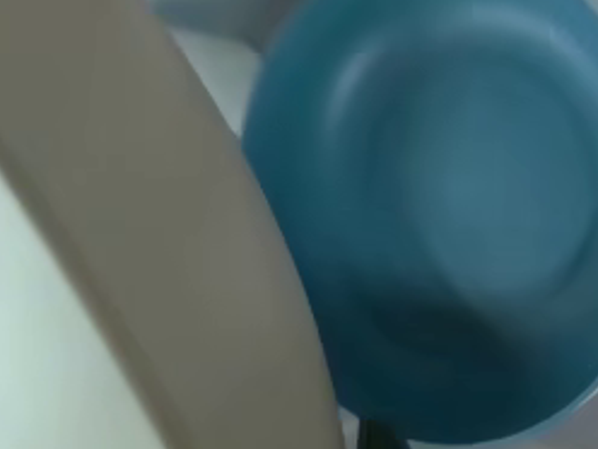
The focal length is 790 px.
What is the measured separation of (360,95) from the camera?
0.37 metres

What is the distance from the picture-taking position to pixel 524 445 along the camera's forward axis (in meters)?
0.37

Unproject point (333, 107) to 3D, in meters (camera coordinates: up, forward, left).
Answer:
(0.057, 0.374, -0.017)

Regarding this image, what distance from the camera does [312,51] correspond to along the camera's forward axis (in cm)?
35.8

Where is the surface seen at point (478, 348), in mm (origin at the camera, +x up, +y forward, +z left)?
(-52, 336, -77)

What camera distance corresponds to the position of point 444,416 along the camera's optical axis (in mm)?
319

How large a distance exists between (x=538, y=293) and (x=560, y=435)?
0.07 meters

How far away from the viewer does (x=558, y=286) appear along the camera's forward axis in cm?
32.2

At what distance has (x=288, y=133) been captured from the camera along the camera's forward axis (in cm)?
37.2

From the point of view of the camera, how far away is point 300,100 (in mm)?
369

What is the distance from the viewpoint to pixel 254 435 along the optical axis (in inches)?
2.72

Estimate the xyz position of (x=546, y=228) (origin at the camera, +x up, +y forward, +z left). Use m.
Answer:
(-0.001, 0.331, -0.105)

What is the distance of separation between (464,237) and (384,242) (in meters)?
0.04

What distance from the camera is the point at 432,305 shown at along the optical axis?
0.36m
